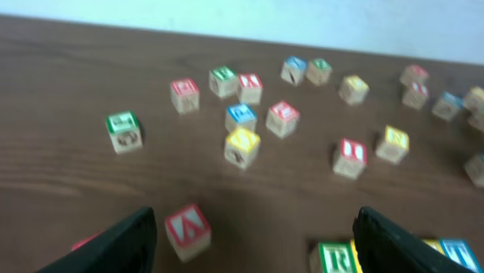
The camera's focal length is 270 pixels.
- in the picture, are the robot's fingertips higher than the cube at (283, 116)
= no
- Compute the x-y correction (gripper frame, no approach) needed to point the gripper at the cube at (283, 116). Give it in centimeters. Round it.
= right 4, then down 7
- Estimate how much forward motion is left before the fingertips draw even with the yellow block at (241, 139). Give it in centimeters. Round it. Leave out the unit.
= 20
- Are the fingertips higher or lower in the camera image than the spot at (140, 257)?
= higher
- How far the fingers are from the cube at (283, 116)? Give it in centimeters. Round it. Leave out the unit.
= 26
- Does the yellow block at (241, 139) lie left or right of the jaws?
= left
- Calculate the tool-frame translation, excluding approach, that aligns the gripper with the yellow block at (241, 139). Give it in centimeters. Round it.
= left 1, then down 8
